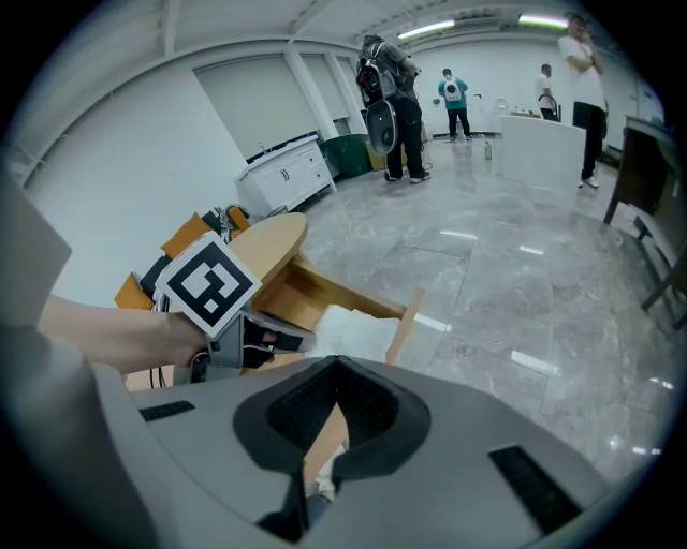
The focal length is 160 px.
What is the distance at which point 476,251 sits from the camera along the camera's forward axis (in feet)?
2.052

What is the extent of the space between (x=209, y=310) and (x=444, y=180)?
1.797 m

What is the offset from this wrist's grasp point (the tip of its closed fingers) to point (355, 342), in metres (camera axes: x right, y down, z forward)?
(0.028, 0.031, 0.098)

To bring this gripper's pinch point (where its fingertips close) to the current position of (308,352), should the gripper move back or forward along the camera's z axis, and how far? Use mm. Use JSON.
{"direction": "forward", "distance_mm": 100}

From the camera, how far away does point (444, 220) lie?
2.797ft

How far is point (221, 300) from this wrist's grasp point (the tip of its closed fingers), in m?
0.095

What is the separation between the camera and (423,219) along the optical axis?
0.937 meters

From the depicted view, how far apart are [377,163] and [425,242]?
1933 mm

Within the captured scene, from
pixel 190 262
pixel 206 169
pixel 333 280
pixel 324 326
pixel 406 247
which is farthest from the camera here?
pixel 206 169

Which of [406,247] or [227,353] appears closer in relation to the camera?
[227,353]

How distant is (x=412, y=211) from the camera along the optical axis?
1.039 metres

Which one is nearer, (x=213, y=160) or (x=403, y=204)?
(x=403, y=204)

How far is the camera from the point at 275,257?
0.301 metres

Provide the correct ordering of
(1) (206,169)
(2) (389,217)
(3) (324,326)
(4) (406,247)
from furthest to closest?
1. (1) (206,169)
2. (2) (389,217)
3. (4) (406,247)
4. (3) (324,326)

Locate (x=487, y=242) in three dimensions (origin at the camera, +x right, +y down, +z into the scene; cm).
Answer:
(72.6, -17.5, 62.4)

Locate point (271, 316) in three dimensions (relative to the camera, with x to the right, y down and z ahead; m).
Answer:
(-0.084, 0.047, 0.187)

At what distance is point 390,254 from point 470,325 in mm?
510

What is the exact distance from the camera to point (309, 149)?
1.617 metres

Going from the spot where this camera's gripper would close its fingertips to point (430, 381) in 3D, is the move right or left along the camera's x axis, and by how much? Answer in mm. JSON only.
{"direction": "right", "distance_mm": 59}

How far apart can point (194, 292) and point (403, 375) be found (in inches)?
6.15

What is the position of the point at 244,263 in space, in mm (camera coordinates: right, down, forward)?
(-231, -37, 358)

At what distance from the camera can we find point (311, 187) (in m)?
1.809

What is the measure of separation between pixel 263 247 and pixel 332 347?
0.296 m

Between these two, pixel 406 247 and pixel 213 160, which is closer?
pixel 406 247

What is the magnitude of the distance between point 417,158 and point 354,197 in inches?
29.02

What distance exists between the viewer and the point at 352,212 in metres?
1.379

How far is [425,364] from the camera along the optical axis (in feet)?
1.452
